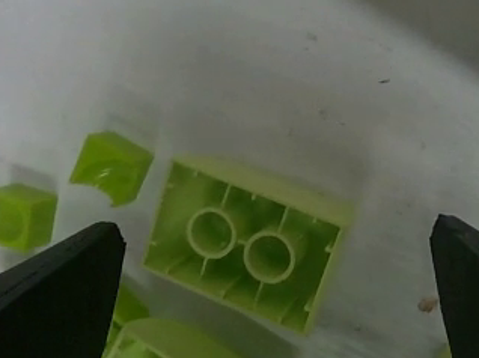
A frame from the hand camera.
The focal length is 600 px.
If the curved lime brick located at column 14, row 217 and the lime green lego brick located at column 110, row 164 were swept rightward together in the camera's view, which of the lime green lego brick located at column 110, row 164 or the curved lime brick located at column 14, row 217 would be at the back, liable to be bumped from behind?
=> the curved lime brick
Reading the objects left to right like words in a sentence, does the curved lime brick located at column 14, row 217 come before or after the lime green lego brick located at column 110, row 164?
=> before
